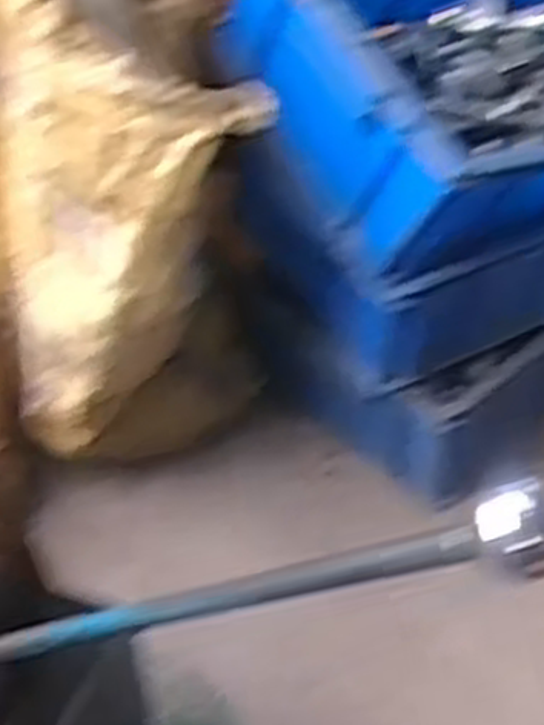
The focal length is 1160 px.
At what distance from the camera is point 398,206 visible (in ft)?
3.20

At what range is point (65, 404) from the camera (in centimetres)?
108.6

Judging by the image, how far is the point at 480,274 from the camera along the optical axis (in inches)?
42.73

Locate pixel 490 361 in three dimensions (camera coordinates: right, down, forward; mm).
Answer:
(220, 0, 1173)

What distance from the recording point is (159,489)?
3.993 feet

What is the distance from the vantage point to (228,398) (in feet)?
4.11

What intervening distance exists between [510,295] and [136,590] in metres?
0.46

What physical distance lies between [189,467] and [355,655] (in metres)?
0.32

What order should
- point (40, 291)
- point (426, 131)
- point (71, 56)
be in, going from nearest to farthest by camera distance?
point (71, 56) < point (426, 131) < point (40, 291)

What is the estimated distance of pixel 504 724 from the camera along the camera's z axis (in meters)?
0.99

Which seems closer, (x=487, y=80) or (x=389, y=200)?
(x=389, y=200)

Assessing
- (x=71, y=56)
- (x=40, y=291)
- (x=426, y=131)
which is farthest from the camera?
(x=40, y=291)

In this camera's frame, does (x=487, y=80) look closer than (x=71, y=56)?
No

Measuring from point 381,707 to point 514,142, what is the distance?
0.53 m

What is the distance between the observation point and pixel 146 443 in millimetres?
1221

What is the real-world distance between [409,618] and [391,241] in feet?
1.10

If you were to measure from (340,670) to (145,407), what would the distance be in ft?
1.15

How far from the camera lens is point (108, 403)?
1103mm

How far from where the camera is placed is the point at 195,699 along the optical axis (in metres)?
1.00

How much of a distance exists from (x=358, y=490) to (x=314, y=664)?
237 millimetres

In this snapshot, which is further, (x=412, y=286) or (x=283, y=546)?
(x=283, y=546)

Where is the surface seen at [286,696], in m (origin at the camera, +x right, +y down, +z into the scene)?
(0.013, 0.299, 1.013)

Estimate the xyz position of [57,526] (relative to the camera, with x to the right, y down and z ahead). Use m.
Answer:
(-0.216, 0.165, 1.155)
